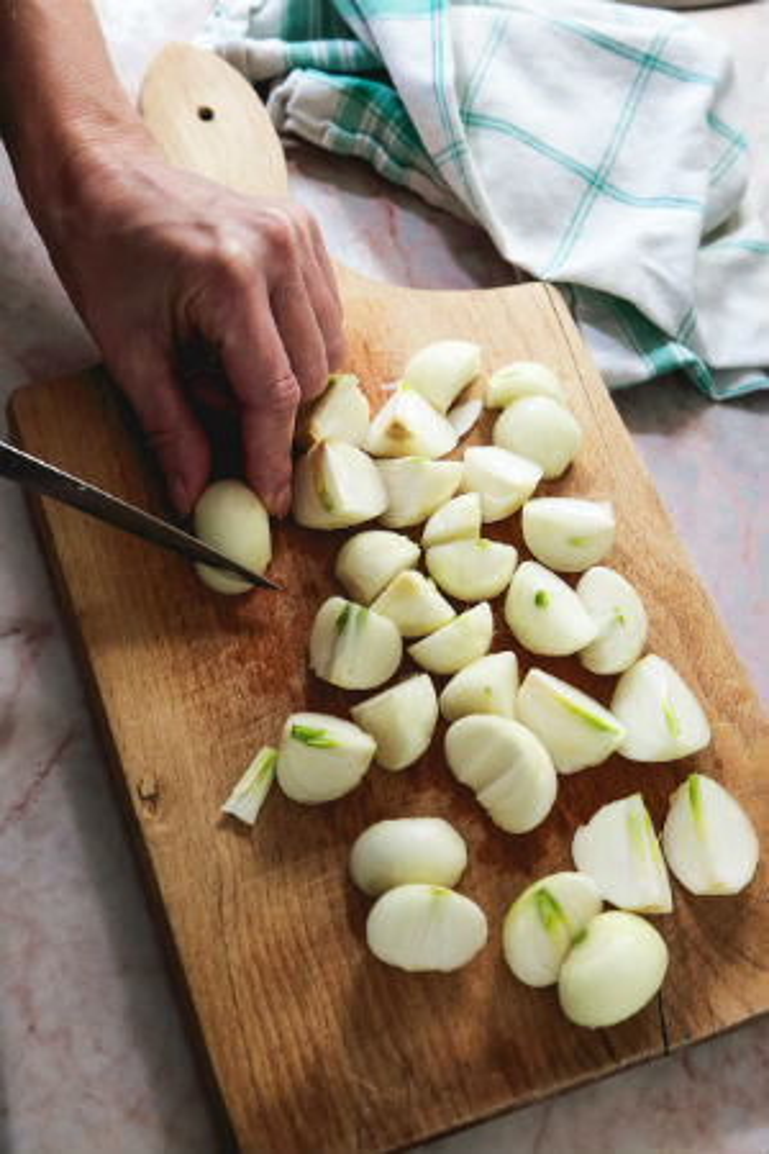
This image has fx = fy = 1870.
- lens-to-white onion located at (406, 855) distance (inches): 23
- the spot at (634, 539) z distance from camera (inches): 27
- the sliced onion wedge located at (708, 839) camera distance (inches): 24
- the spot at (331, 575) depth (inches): 26
